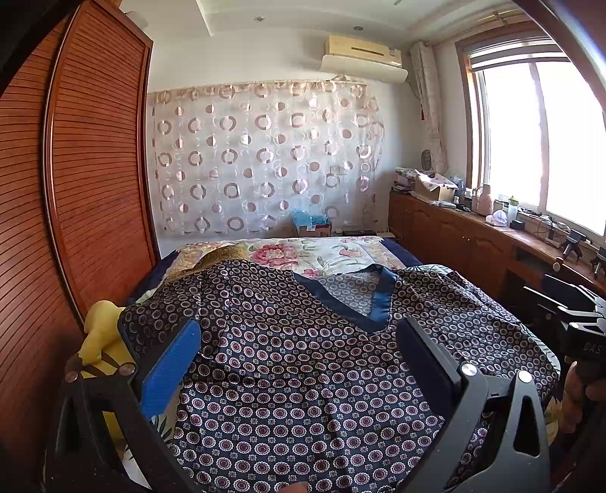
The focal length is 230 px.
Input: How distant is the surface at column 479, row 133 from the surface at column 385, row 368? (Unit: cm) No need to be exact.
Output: Approximately 216 centimetres.
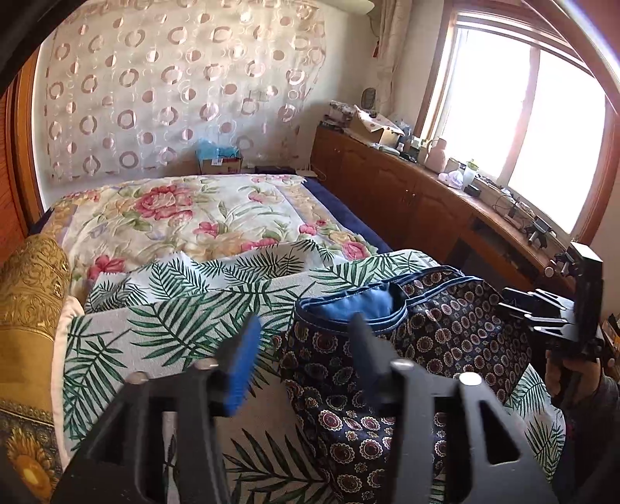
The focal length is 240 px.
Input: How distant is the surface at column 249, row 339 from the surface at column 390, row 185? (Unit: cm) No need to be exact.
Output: Approximately 150 centimetres.
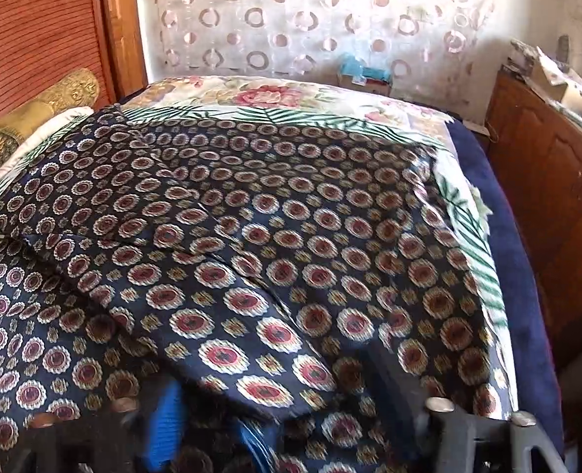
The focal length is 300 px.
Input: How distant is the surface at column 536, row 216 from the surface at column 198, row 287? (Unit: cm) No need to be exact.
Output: Approximately 148 centimetres.
